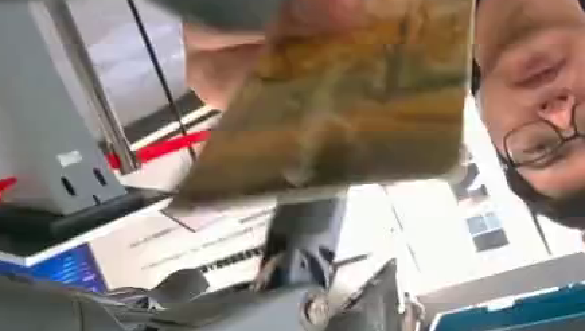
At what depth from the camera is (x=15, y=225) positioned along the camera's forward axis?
1187 mm

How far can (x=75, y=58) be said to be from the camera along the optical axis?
1.809m

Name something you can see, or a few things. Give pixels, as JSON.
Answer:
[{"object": "card", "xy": [343, 93]}]

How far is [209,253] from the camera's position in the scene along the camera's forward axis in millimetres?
5156

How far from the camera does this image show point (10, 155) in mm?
1258

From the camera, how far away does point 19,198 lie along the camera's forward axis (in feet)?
4.202
